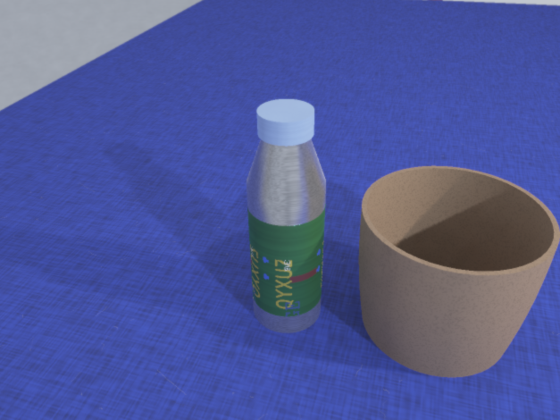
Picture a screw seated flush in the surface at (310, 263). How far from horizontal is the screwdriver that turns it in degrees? 0
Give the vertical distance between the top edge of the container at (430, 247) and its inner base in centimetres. 8.3
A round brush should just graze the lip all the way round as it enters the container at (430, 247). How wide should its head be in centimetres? 9.9
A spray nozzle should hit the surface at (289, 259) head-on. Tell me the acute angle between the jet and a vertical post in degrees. 90
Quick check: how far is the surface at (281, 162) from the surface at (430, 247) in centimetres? 15.2
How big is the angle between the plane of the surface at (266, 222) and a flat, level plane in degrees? 89
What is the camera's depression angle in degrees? 35
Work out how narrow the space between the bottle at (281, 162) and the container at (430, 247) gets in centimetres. 2.1
